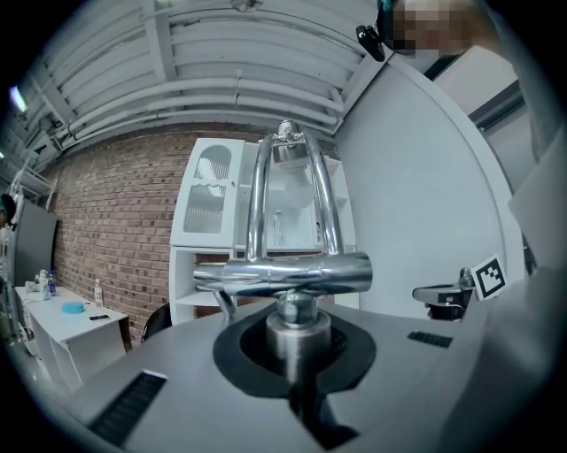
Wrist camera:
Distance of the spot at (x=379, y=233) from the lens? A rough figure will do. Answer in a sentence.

I'd estimate 92 centimeters.

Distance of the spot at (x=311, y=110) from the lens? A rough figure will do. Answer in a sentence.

I'd estimate 99 centimeters.

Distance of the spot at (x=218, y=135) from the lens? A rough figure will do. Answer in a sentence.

I'd estimate 102 centimeters.

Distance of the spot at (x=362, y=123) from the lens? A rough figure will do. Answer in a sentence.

I'd estimate 99 centimeters.

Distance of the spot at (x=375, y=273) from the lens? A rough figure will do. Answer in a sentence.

I'd estimate 92 centimeters.

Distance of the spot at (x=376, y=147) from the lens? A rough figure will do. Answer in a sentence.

I'd estimate 89 centimeters.

